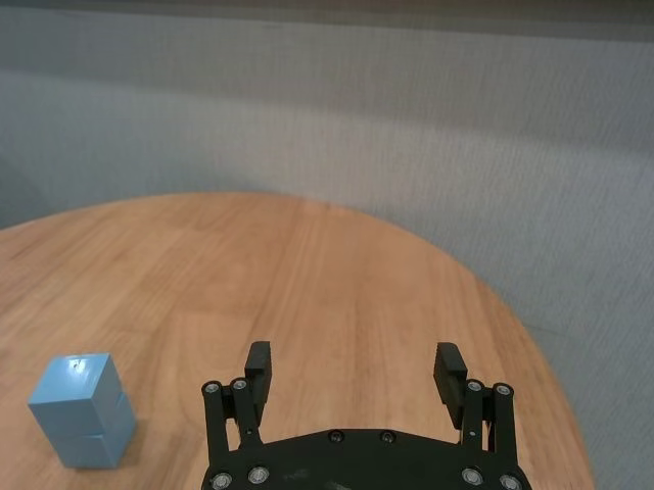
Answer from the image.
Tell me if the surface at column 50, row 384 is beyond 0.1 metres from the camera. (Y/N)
Y.
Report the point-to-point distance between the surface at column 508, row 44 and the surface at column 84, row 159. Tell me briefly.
Around 0.655 metres.
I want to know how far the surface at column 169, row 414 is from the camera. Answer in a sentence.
The depth is 0.260 metres.
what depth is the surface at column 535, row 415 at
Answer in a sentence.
I'd estimate 0.264 metres.
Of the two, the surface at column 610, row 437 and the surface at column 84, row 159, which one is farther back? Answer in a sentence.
The more distant is the surface at column 84, row 159.
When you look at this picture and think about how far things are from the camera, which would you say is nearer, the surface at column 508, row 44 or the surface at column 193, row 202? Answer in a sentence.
The closer one is the surface at column 508, row 44.
